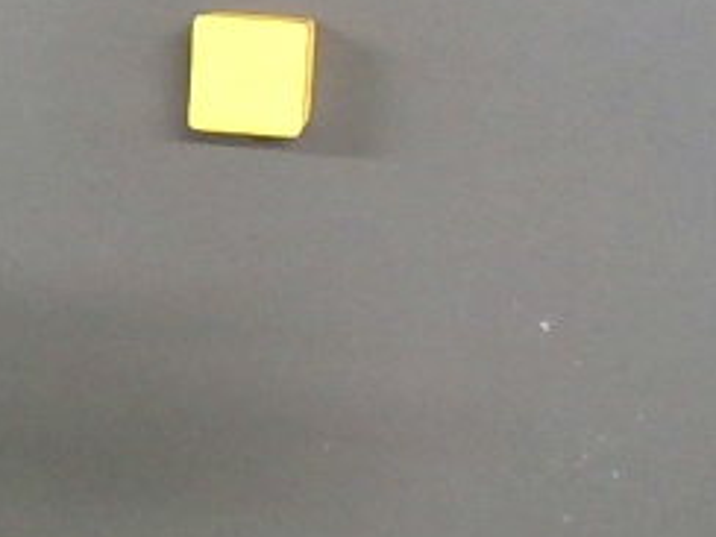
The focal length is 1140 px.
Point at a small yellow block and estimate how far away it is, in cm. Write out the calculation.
Location: (250, 80)
Opposite edges: (193, 72), (313, 78)
Size in the image = sqrt((313 - 193)**2 + (78 - 72)**2) = 120 px
Physical size ~ 5.2 cm
Depth = focal length * physical size / size in the image = 1140 * 5.2 / 120 = 49.4 cm
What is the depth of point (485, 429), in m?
0.57
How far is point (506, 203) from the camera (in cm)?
54.5
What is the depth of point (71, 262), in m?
0.57
